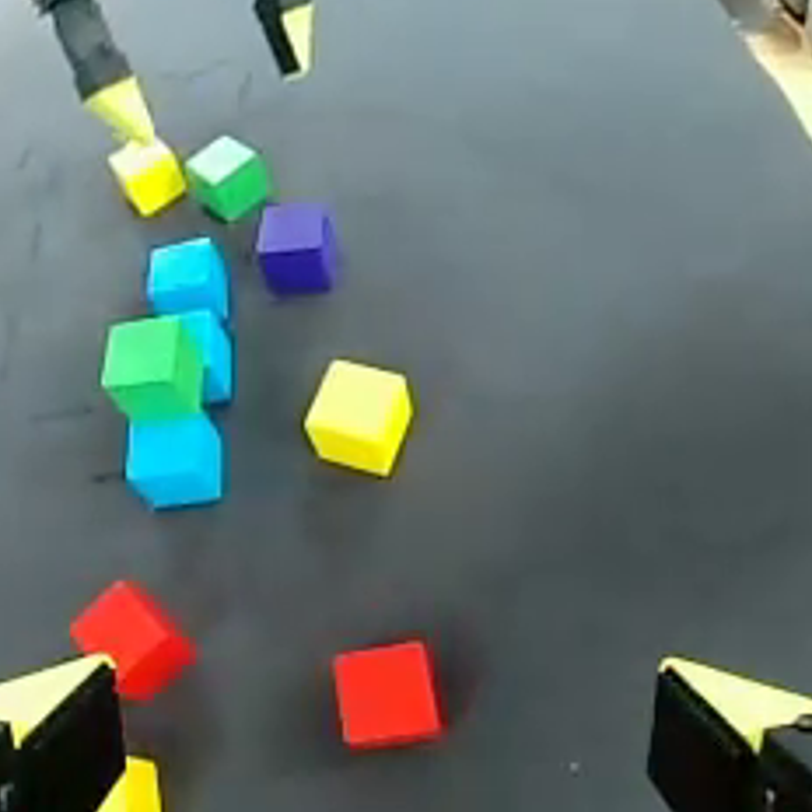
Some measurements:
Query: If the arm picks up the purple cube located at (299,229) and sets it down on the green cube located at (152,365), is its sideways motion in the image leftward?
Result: yes
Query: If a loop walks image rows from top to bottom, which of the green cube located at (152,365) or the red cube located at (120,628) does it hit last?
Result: the red cube
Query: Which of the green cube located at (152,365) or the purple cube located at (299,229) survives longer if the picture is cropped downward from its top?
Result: the green cube
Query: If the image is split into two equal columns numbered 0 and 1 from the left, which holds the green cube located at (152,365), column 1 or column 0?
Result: column 0
